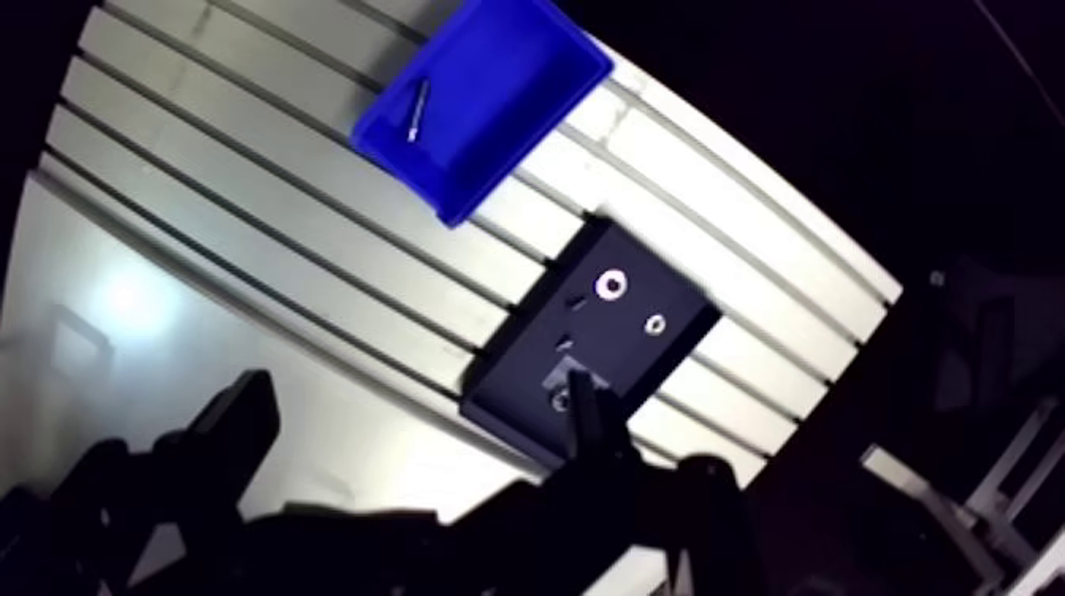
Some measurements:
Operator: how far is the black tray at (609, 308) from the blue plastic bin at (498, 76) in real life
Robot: 8.3 inches
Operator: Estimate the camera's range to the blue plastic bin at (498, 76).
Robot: 17.5 inches
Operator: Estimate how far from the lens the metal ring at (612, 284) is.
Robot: 19.8 inches
